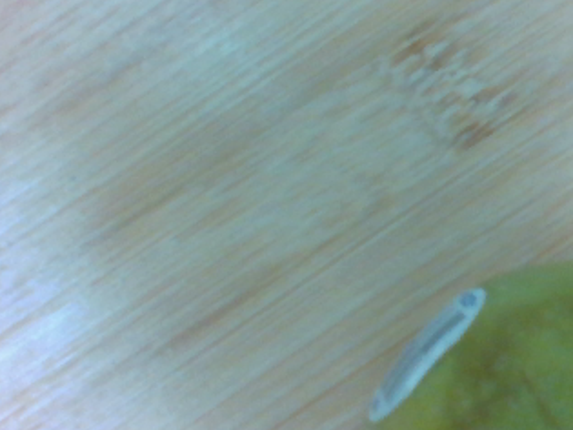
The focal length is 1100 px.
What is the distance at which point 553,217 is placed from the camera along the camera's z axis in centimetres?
17.5

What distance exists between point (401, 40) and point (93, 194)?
0.05 m

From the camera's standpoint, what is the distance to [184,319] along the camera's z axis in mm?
177

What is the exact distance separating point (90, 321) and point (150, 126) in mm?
32

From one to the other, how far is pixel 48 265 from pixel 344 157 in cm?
4.9

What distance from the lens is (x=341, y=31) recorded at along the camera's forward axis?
0.17m

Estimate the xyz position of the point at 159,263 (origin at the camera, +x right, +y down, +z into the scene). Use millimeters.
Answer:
(-20, 8, 175)

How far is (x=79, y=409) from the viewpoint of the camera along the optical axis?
0.18 m

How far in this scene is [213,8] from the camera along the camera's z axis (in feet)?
0.55

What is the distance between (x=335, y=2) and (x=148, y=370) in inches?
2.57

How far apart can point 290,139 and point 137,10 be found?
0.101 feet

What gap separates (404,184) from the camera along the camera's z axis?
173 mm

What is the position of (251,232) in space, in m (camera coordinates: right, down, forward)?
(-0.005, 0.003, 0.175)

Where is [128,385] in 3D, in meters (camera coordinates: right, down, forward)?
(-0.025, 0.027, 0.179)

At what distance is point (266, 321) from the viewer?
0.581 ft

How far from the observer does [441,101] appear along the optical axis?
171 millimetres

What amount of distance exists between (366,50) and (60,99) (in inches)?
1.88

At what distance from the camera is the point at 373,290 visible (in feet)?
0.58
